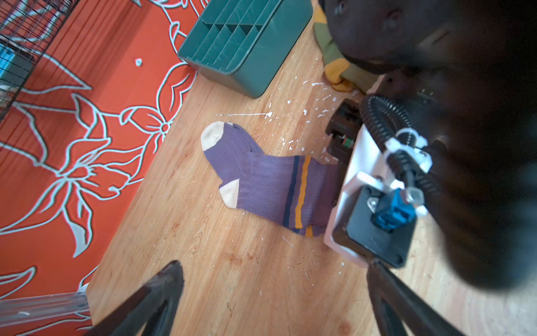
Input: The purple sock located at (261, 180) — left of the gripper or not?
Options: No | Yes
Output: Yes
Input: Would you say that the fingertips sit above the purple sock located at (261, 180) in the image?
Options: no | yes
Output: no
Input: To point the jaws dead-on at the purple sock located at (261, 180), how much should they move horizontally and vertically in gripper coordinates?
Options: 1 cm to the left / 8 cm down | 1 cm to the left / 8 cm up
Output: 1 cm to the left / 8 cm down
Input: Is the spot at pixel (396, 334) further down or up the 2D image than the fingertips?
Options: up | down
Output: down
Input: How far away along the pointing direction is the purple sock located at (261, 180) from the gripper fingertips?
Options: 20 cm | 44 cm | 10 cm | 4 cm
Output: 20 cm
